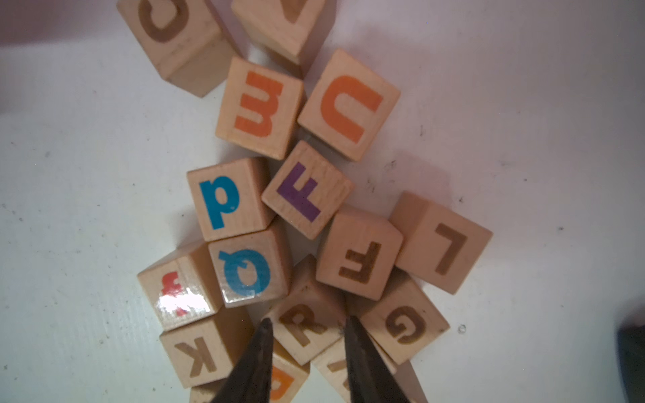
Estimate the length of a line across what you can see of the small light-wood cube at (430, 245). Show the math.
Real size ≈ 3.0 cm
Edges: (416, 275), (449, 209)
Size in the image = sqrt((449 - 416)^2 + (275 - 209)^2) = 74 px
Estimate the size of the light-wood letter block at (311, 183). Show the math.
Real size ≈ 2.9 cm
Edges: (284, 218), (329, 162)
Size in the image = sqrt((329 - 284)^2 + (218 - 162)^2) = 72 px
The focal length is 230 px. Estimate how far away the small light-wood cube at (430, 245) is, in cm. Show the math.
Distance = focal length * real size / size in the image = 230 * 3.0 / 74 = 9.3 cm
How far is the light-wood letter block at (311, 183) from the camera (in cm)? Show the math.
Distance = focal length * real size / size in the image = 230 * 2.9 / 72 = 9.3 cm
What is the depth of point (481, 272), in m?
0.128
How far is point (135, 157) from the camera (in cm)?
12.5
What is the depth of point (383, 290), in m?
0.105
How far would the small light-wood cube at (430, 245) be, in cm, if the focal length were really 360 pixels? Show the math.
Distance = focal length * real size / size in the image = 360 * 3.0 / 74 = 14.6 cm
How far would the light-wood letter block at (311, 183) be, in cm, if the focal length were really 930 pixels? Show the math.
Distance = focal length * real size / size in the image = 930 * 2.9 / 72 = 37.5 cm
